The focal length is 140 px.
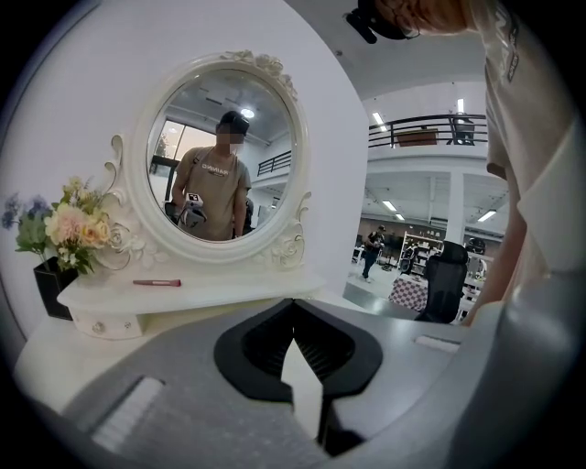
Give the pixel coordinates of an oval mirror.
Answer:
[221,156]

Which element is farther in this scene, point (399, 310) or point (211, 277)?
point (399, 310)

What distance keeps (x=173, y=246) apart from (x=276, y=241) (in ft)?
1.023

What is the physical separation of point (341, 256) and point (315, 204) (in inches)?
17.69

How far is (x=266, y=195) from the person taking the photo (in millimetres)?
470

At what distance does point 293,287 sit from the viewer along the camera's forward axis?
416 millimetres

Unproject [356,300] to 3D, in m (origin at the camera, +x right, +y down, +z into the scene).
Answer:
(1.135, 1.227, 2.205)

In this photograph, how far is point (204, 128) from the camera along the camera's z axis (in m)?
0.299

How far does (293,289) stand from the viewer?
0.404 meters

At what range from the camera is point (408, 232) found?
14.878 ft

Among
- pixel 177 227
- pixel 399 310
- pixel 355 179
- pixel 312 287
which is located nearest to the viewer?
pixel 177 227

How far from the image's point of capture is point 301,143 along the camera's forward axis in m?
0.469

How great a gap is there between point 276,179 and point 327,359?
50.5cm

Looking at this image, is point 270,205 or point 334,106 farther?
point 334,106

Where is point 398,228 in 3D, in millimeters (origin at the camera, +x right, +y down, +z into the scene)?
(4247, -161, 4787)

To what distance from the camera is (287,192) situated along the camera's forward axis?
49.8cm

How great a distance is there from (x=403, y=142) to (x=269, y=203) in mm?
3459

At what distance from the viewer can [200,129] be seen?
293 mm
